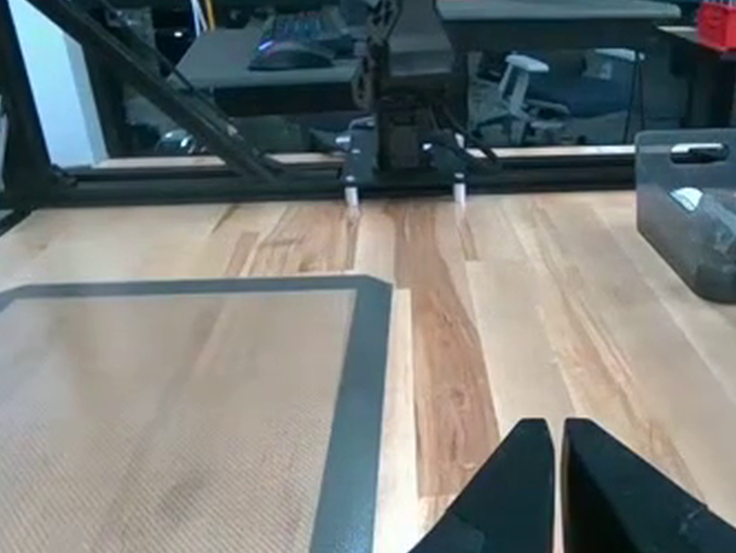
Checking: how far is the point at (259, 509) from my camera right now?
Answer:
Maybe 33.3 centimetres.
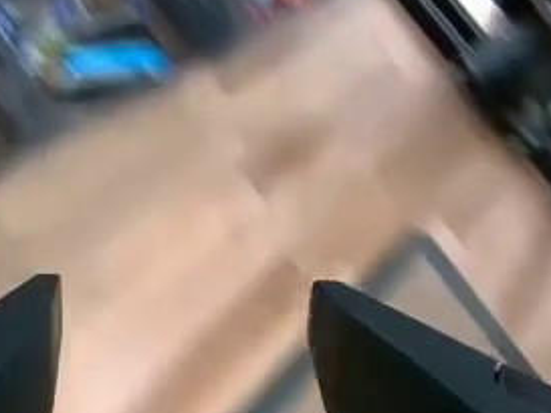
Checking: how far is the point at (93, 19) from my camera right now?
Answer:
Maybe 51.7 centimetres.
